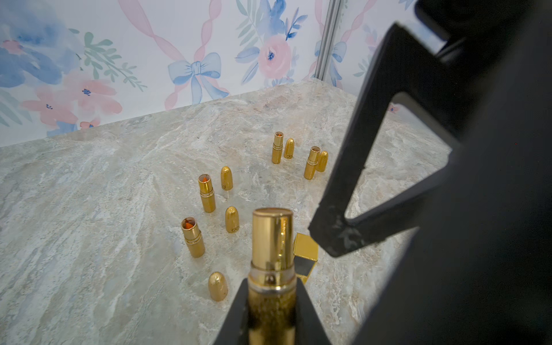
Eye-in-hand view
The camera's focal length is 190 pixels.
Comparing how far the round gold lipstick @ x=272, y=239 and the spot at pixel x=411, y=247 are from the camera, the nearer is the spot at pixel x=411, y=247.
The scene depth at the floor @ x=89, y=223 is 26.7 centimetres.
The scene depth at the spot at pixel x=332, y=273 is 24.8 centimetres.
The distance of the spot at pixel x=332, y=273 from the floor @ x=89, y=223 is about 33.4 centimetres.
The spot at pixel x=363, y=53 has a depth from the camera of 66.0 centimetres.
Between the spot at pixel x=440, y=78 and the spot at pixel x=156, y=260, the lens is nearest to the spot at pixel x=440, y=78.
The spot at pixel x=254, y=204 lies at roughly 31.5 centimetres from the camera.
distance from the round gold lipstick @ x=272, y=239 to the spot at pixel x=363, y=53 is roughly 78.3 centimetres
